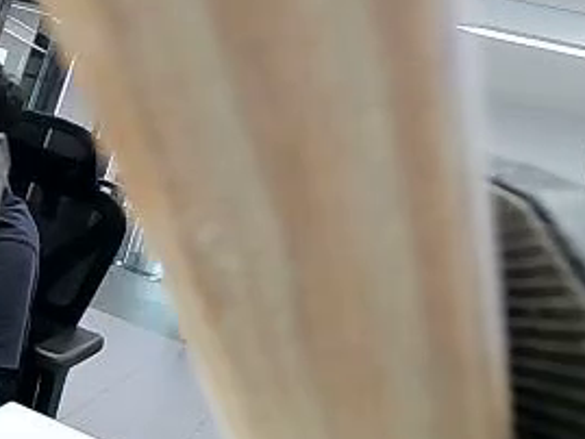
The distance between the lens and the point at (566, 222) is 6.9cm.
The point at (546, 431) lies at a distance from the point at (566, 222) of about 2.0cm.
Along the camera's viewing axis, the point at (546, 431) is 6.7cm out.
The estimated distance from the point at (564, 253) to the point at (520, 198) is 0.8cm.
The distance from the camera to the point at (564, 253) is 6.6cm.
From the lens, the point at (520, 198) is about 7.2cm away.
